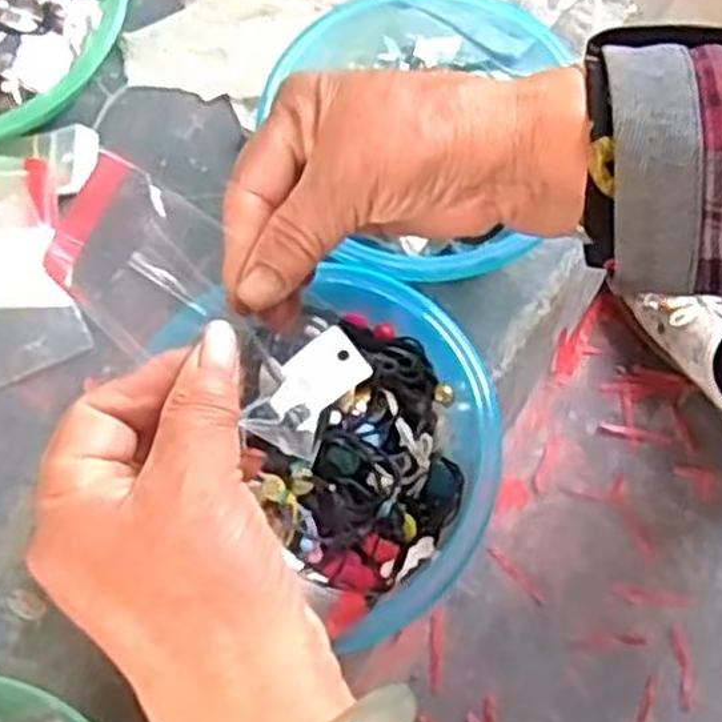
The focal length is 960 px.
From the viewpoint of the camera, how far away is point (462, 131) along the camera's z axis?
308mm

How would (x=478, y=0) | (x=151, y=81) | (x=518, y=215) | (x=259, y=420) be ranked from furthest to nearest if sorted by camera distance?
(x=151, y=81) → (x=478, y=0) → (x=259, y=420) → (x=518, y=215)

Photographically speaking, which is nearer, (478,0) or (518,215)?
(518,215)

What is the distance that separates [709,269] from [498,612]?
51.2cm

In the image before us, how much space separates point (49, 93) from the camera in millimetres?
692

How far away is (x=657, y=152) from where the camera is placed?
0.987 feet

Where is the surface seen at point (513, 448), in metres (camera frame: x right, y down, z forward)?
(0.130, 0.071, 0.816)

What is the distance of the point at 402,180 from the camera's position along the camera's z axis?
0.307 m

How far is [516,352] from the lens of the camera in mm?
659

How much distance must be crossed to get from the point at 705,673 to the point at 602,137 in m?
0.578

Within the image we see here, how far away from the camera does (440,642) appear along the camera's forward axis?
0.784m

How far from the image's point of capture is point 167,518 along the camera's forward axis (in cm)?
27.0

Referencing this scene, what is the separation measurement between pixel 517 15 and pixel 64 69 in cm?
33.1

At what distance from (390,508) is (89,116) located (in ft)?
1.300

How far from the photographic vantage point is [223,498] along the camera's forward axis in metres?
0.275

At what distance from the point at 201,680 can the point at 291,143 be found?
0.554ft

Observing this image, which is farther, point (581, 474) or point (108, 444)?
point (581, 474)

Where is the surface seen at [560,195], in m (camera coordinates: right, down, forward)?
(0.070, -0.059, 0.327)

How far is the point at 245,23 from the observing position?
2.502ft

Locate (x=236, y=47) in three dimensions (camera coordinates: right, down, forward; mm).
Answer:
(-99, -252, 754)

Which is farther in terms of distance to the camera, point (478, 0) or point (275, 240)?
point (478, 0)

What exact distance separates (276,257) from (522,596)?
1.778 feet

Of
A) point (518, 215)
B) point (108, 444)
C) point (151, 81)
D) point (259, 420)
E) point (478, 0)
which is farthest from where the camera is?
point (151, 81)
